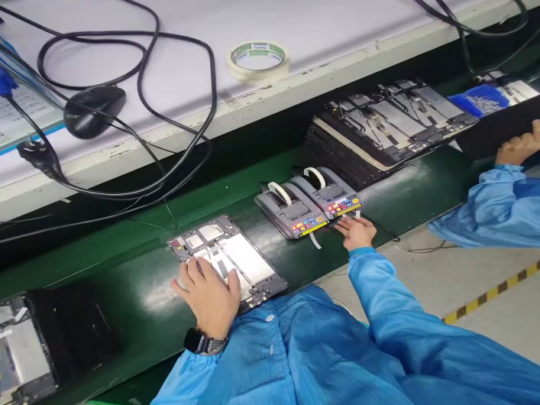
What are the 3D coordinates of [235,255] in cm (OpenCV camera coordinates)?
(-7.3, 14.8, 49.6)

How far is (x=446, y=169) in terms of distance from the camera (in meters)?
0.838

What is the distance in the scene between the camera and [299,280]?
0.669 m

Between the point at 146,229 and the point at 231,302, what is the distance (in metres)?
0.450

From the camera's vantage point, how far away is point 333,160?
655 mm

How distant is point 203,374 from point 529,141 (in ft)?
3.422

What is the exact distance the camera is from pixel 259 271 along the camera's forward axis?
0.482 metres

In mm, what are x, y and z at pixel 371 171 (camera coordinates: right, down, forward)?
(244, -98, 602)

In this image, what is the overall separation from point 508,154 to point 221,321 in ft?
3.136

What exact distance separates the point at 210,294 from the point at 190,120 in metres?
0.380

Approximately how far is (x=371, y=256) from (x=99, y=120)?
1.882 ft

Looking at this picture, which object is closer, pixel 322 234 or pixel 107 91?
pixel 107 91

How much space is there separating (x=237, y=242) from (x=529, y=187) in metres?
0.866

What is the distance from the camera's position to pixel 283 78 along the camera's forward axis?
375 mm

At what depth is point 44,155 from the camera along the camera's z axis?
11.31 inches

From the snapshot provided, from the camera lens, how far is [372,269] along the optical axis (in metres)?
0.487

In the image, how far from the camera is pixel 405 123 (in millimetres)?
566

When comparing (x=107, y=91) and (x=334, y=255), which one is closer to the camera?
(x=107, y=91)

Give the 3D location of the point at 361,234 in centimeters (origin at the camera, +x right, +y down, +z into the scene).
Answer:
(21.2, 10.0, 57.1)

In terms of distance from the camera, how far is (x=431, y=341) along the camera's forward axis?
319 mm

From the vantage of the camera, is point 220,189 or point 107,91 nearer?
point 107,91
